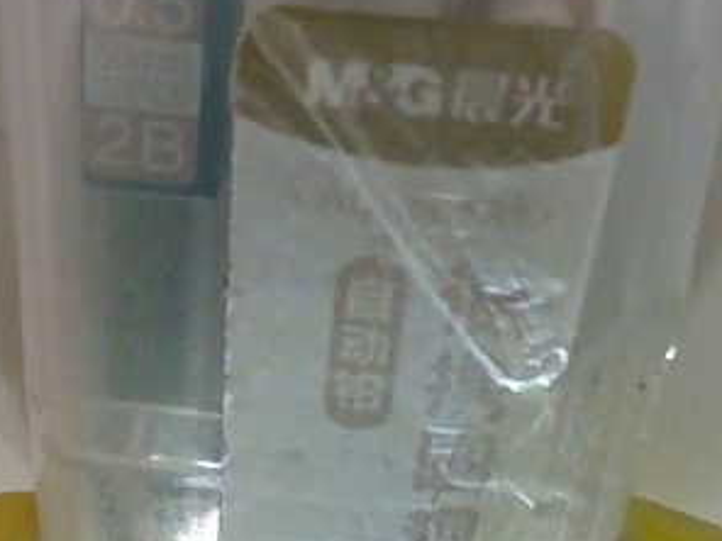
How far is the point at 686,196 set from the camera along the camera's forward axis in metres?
0.075

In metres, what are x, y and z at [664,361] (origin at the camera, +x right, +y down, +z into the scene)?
(0.026, 0.008, 0.085)

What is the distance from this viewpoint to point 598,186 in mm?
67

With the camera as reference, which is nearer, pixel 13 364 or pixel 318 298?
pixel 318 298

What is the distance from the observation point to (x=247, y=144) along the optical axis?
6.4cm

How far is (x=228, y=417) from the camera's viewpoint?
2.85 inches

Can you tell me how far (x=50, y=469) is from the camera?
3.14 inches

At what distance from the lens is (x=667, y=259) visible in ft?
0.256

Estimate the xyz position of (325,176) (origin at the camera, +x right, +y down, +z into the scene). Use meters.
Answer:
(-0.002, -0.006, 0.064)

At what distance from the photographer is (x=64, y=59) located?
6.6cm

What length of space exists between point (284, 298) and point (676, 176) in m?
0.031

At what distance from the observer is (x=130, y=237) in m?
0.069

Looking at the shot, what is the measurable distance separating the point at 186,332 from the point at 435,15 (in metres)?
0.029

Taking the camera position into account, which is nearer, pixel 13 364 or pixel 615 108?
pixel 615 108

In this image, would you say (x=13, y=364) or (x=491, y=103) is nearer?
(x=491, y=103)

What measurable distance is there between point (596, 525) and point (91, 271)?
44mm

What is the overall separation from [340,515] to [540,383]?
1.8 centimetres

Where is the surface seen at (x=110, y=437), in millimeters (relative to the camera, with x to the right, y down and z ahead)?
(-20, 13, 75)

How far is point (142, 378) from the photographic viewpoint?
0.238 feet
